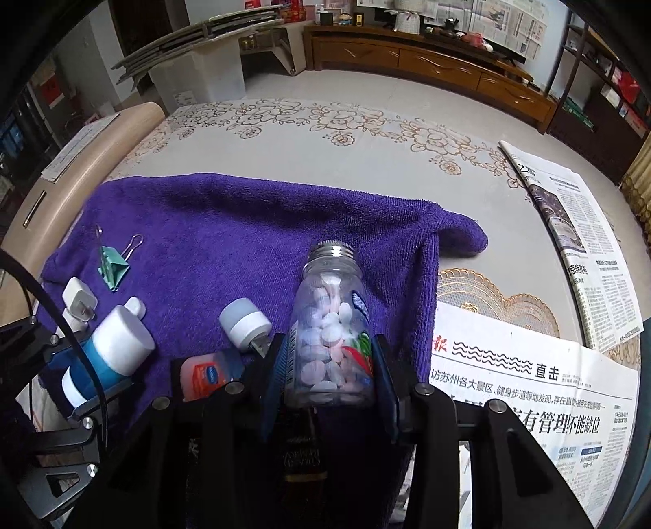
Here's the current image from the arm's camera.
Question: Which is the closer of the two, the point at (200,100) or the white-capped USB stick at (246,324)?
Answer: The white-capped USB stick at (246,324)

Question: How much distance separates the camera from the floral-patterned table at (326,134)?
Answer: 0.237m

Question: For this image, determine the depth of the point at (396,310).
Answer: 0.138m

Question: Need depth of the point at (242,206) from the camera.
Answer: 0.164m

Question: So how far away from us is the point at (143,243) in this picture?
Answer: 0.175m

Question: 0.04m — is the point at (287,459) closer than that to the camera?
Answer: No

